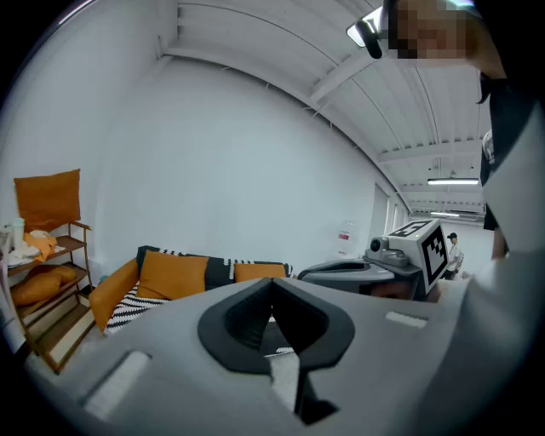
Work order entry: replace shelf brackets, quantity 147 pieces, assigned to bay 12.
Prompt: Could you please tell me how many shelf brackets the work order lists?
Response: The work order lists 147 pieces.

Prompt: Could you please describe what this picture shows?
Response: A wide-angle view from a gripper camera shows dark gripper jaws over a pale surface, with an orange sofa with cushions, a wooden shelf, and people in a white-walled room with a sloping ceiling.

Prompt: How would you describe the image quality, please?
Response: Fisheye-distorted and slightly soft, with dark corners.

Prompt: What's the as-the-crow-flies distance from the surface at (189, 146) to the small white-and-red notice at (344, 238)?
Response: The distance from the surface at (189, 146) to the small white-and-red notice at (344, 238) is 2104 mm.

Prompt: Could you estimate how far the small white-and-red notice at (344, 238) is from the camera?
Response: In camera coordinates, the small white-and-red notice at (344, 238) has a depth of 1620 mm.

